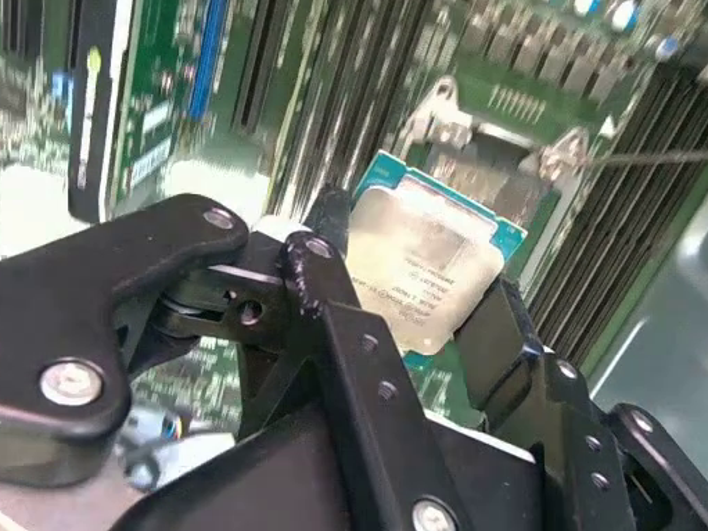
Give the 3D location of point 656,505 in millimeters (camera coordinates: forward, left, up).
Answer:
(99, -57, -45)

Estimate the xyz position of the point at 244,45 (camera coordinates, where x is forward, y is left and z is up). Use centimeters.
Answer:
(20.4, 4.0, 8.0)

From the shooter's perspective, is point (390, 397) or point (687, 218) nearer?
point (390, 397)

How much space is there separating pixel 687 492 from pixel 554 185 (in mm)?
149

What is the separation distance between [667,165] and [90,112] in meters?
0.207

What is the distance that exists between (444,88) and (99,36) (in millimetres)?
120

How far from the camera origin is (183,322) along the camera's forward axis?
0.103 meters

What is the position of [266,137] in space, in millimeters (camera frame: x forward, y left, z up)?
(219, 34, 50)

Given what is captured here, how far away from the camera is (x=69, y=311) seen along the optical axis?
7.1cm

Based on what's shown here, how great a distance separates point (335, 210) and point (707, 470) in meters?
0.162

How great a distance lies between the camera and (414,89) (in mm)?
209

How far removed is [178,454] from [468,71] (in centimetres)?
25.2

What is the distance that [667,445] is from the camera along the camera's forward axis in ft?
0.349

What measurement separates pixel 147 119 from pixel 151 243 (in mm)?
84

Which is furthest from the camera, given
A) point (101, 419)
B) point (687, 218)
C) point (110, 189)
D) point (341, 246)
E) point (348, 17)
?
point (687, 218)

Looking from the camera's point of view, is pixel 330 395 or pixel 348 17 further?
pixel 348 17

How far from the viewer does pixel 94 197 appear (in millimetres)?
157

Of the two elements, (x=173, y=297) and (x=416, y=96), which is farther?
(x=416, y=96)

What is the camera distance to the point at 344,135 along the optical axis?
21.6 cm

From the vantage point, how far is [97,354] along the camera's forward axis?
0.067 m

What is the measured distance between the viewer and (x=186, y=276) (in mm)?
99

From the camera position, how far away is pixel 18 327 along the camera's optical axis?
2.60 inches

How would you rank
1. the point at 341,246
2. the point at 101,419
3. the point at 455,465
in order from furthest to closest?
the point at 341,246
the point at 455,465
the point at 101,419
